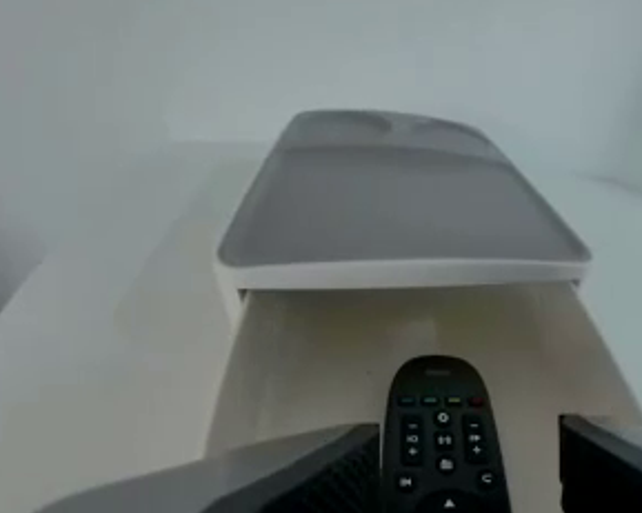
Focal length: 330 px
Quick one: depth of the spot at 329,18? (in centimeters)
Approximately 38.9 cm.
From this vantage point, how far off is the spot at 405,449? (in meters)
Approximately 0.113 m.
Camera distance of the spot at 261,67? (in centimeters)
Approximately 44.3 cm.
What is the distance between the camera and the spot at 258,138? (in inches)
Approximately 20.0 in.
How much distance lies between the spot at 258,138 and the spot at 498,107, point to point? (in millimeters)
Approximately 349 mm.
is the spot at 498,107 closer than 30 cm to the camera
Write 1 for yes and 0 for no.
0
